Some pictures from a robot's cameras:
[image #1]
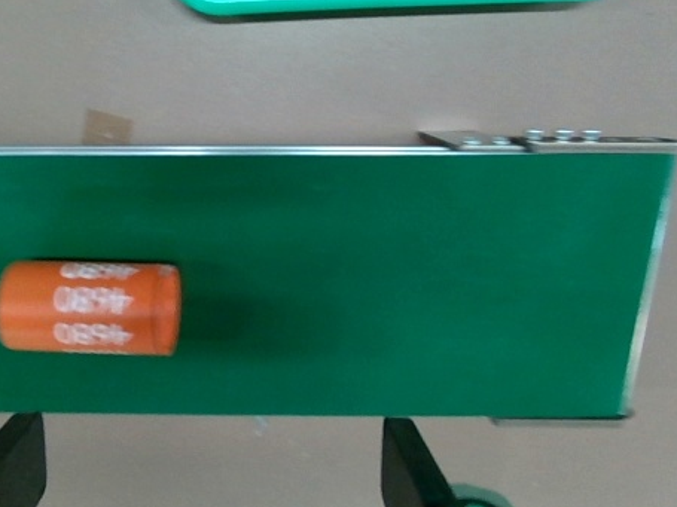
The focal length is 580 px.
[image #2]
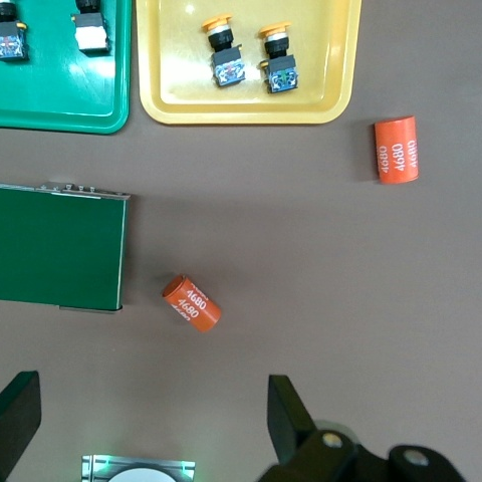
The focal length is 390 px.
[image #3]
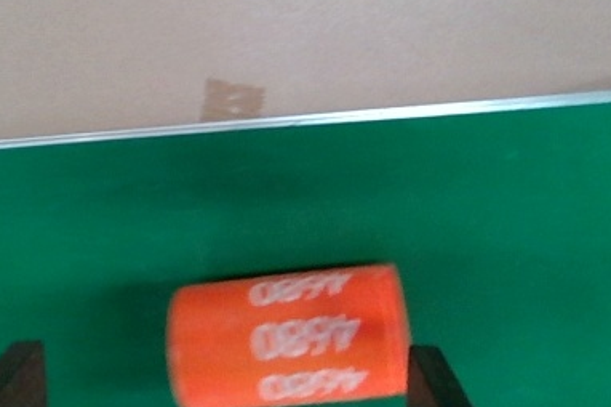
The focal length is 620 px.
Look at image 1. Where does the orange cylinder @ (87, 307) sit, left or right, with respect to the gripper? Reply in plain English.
Going by the photo, left.

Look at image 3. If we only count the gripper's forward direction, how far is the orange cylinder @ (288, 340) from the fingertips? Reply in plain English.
Estimated 3.7 cm.

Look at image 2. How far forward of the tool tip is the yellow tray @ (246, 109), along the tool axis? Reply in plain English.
Approximately 35.9 cm.

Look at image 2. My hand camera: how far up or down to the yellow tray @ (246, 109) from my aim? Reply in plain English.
Move 19.0 cm up.

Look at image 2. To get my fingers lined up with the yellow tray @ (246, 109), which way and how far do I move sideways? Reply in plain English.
Something like 9.5 cm to the right.

